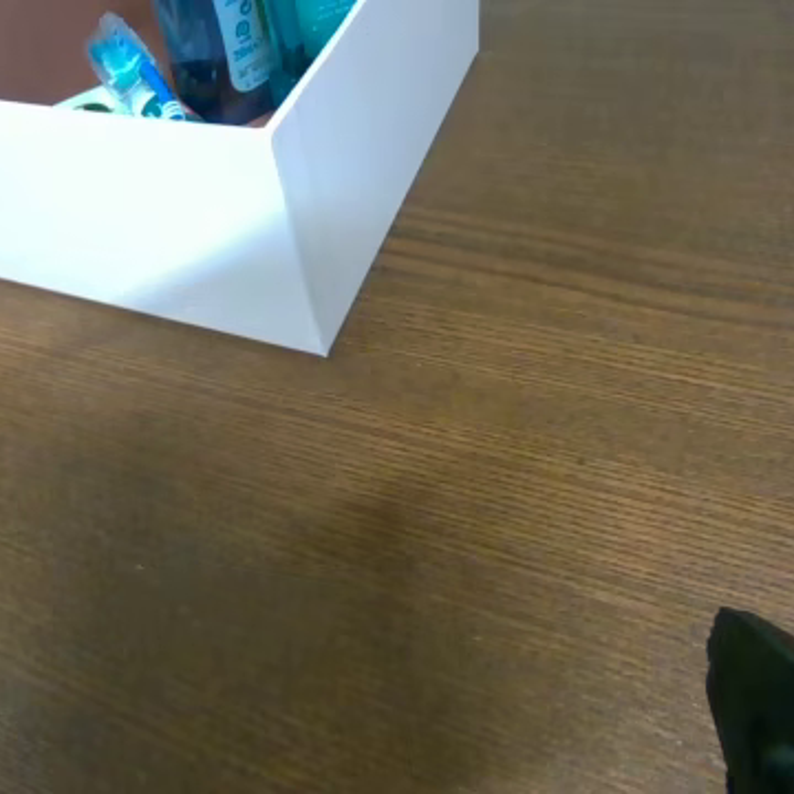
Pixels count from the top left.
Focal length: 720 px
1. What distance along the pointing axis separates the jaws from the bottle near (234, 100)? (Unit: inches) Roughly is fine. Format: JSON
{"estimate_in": 11}
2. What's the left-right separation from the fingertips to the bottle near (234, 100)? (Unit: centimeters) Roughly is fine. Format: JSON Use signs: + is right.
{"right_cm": -4}
